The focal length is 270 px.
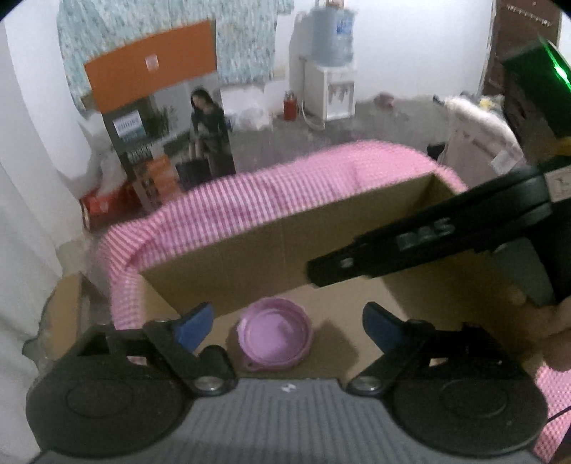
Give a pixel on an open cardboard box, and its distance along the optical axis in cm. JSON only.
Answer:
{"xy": [286, 250], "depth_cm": 24.4}

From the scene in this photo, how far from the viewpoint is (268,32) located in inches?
47.15

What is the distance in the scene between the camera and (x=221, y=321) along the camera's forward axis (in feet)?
0.901

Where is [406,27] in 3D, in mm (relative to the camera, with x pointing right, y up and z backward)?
(873, 1584, -1344)

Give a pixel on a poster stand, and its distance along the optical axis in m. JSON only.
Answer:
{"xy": [161, 125], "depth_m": 0.805}

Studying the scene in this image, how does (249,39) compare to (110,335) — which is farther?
(249,39)

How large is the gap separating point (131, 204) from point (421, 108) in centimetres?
208.0

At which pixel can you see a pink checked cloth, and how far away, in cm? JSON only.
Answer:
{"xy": [268, 193], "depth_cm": 36.1}

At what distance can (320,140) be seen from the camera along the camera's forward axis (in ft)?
4.566

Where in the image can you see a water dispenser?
(332, 89)

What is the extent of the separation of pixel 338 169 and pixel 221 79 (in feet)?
4.343

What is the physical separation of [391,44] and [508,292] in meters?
2.015

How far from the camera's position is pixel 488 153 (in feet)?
1.672

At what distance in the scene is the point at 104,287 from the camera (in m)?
0.839

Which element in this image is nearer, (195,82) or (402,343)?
(402,343)

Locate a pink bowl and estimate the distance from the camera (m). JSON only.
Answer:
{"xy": [275, 332], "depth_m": 0.258}

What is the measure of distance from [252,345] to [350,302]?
0.384 feet

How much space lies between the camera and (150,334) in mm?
83

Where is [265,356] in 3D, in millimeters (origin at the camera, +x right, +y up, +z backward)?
(-22, -109, -241)

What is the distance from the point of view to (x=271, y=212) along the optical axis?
1.155ft

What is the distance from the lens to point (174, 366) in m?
0.067

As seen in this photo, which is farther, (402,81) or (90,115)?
(402,81)
